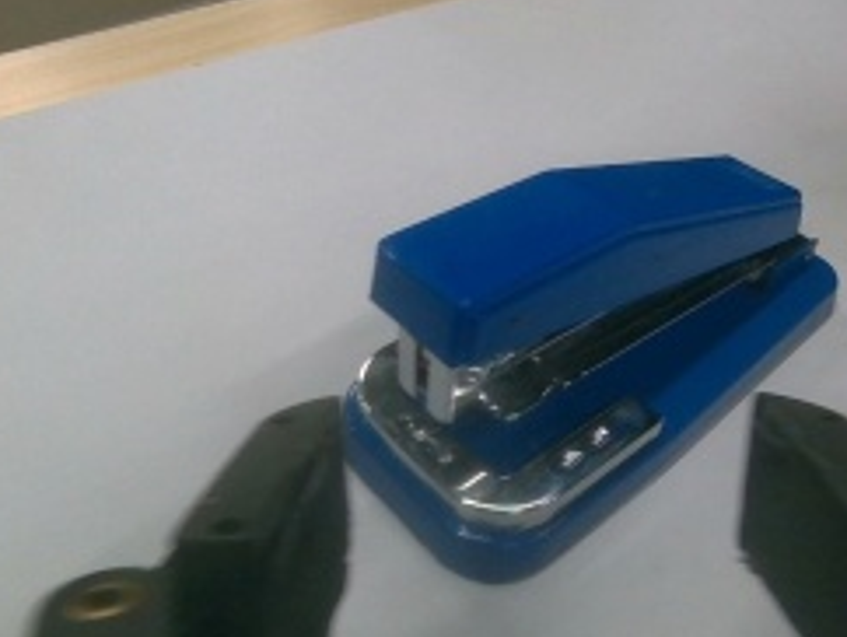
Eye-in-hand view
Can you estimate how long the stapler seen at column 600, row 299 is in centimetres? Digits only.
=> 11.3
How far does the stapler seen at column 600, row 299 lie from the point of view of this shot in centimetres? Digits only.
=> 13.9
